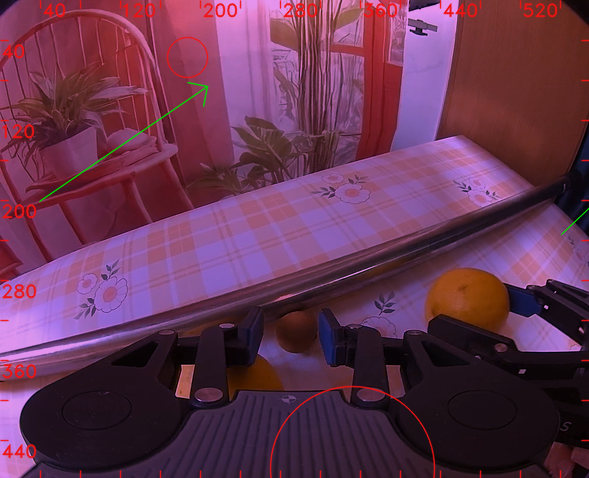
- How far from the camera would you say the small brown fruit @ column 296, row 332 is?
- 6.8 in
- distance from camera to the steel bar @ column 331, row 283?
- 7.5 in
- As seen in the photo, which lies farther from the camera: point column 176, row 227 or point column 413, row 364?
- point column 176, row 227
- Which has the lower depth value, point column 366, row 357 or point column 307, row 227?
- point column 366, row 357
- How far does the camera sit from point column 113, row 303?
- 8.2 in
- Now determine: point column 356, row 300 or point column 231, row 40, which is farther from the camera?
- point column 231, row 40
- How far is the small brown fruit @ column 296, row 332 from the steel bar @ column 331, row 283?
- 1.7 in
